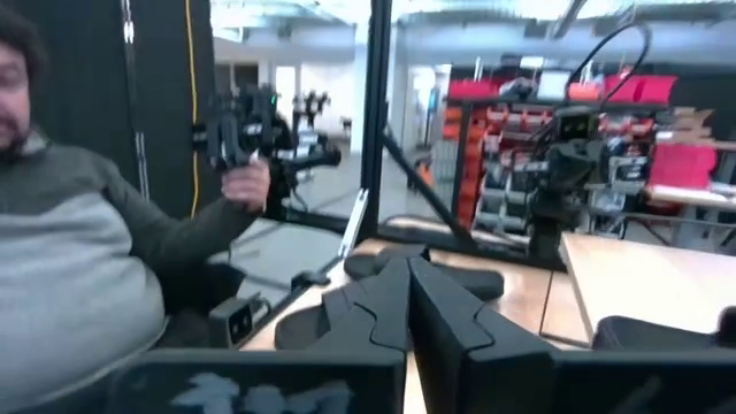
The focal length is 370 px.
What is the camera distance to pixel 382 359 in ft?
0.112

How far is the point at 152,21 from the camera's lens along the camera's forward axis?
188.5 cm

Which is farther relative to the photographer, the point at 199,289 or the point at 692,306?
the point at 199,289

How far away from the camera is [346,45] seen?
4386 mm

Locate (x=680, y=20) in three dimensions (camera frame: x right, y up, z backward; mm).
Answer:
(2721, 1651, -3232)

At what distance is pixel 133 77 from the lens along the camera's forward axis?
1876 millimetres

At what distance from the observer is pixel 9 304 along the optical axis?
0.495m

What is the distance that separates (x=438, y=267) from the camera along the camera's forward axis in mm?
602

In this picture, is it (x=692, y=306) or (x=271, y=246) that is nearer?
(x=692, y=306)

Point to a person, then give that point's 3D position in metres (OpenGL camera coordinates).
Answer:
[79, 265], at (-0.452, -0.088, -0.574)

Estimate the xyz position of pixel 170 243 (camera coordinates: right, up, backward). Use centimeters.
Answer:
(-38.8, -6.8, -72.1)

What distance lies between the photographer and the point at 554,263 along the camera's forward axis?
26.98 inches

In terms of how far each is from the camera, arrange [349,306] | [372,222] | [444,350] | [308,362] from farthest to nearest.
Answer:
1. [372,222]
2. [349,306]
3. [444,350]
4. [308,362]

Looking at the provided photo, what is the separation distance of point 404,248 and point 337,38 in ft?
14.299

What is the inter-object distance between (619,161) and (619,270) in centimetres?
182.1

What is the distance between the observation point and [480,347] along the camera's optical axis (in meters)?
0.057

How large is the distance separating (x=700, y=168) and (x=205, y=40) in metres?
2.728

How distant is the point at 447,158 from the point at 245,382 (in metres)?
2.592
